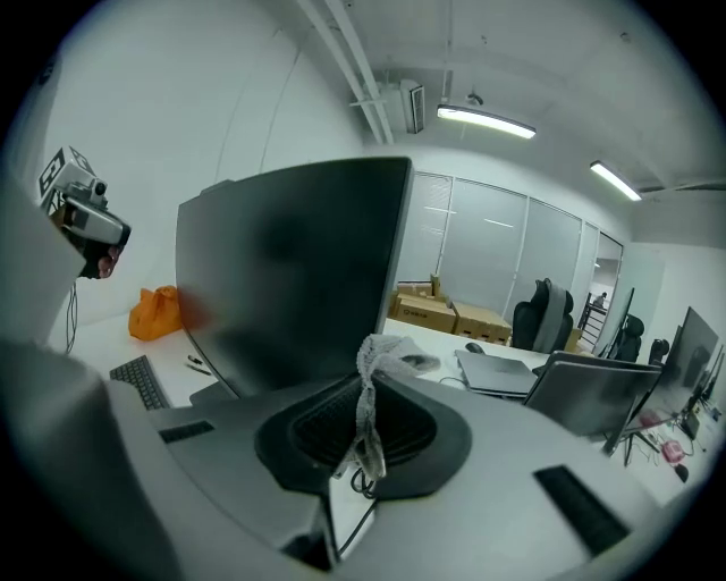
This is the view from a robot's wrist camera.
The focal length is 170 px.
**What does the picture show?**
A fisheye view of an office with monitors and laptops on white desks, cardboard boxes, an orange bag and a greyish cloth draped near the center.

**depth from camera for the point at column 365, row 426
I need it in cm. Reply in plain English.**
Roughly 9 cm from the viewpoint.

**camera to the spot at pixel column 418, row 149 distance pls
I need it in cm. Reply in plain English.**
It's about 217 cm away.

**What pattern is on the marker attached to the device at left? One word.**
Checkered

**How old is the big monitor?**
Can't tell from the photo.

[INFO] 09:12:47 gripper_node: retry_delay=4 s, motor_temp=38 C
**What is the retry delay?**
4 s

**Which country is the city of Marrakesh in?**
Marrakesh is in Morocco.

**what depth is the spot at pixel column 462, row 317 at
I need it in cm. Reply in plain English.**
Depth: 184 cm.

